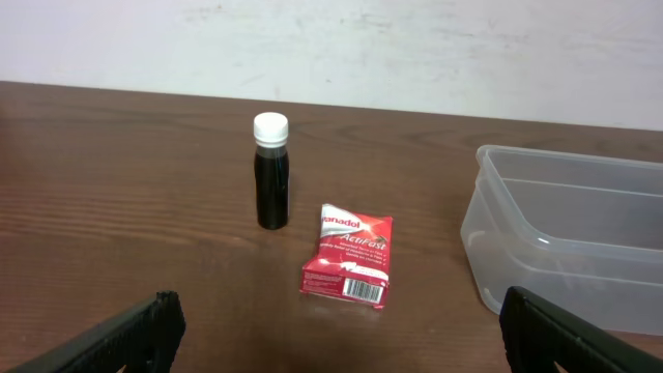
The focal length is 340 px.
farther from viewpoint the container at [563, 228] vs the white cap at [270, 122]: The container
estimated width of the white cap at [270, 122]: 28mm
